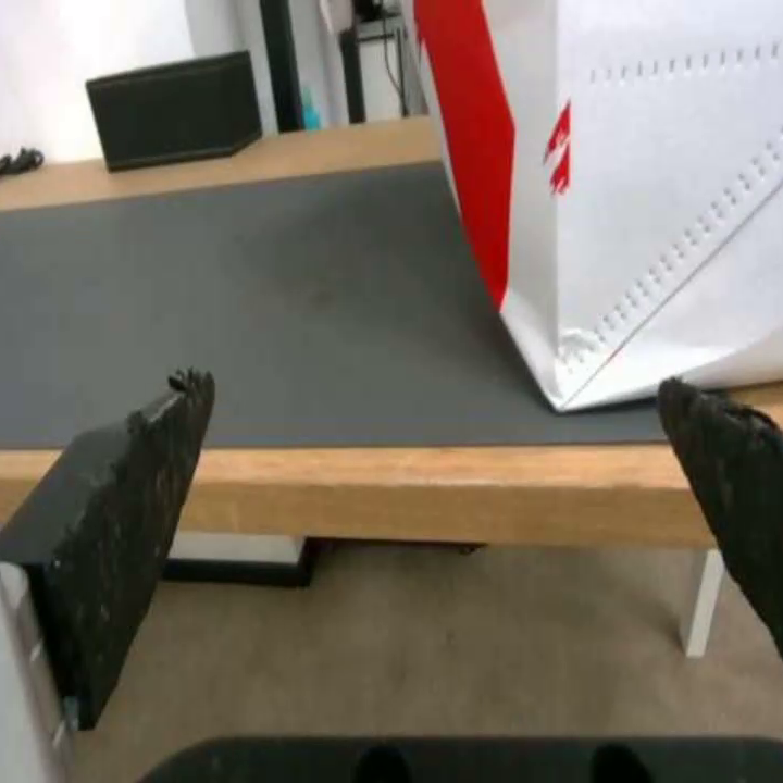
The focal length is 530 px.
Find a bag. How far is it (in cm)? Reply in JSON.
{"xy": [680, 172], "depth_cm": 19.2}
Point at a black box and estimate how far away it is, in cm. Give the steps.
Pixel: (176, 112)
Edges: (97, 127), (255, 100)
Size in pixels = sqrt((255 - 97)^2 + (127 - 100)^2) = 160 px
Actual size: about 22.5 cm
Depth = focal length * actual size / size in pixels = 530 * 22.5 / 160 = 74.5 cm
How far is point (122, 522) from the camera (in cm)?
8.7
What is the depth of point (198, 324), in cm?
34.0
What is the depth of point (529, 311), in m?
0.227
